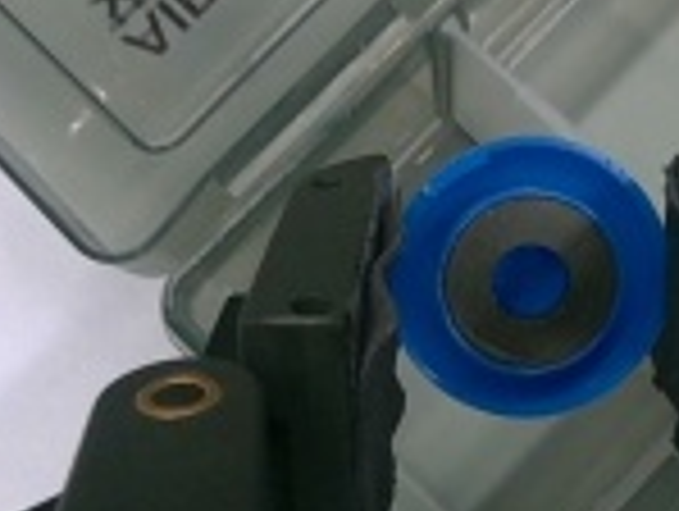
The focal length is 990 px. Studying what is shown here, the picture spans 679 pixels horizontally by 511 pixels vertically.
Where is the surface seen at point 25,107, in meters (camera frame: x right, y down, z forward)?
(-0.046, -0.022, 0.153)

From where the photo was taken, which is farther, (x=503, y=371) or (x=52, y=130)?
(x=52, y=130)

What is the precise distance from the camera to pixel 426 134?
0.159 m

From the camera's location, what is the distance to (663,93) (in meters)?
0.156

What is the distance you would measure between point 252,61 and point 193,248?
0.034 m

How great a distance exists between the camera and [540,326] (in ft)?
0.313

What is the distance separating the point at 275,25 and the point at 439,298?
6.5 centimetres

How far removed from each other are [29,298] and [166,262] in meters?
0.046

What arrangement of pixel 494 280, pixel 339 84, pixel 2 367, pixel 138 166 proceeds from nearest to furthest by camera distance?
pixel 494 280, pixel 339 84, pixel 138 166, pixel 2 367

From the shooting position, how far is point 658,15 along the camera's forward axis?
15.8 centimetres

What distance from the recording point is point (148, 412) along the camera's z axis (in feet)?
0.235

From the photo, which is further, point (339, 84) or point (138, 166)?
point (138, 166)

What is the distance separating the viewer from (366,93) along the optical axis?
12.4 cm

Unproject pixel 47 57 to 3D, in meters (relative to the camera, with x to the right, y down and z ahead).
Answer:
(-0.043, -0.029, 0.154)

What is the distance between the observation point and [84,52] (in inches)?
6.02

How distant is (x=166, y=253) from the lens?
5.07 inches

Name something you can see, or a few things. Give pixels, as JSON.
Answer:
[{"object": "small blue ring", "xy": [526, 276]}]

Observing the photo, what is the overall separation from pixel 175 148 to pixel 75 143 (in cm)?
1.5
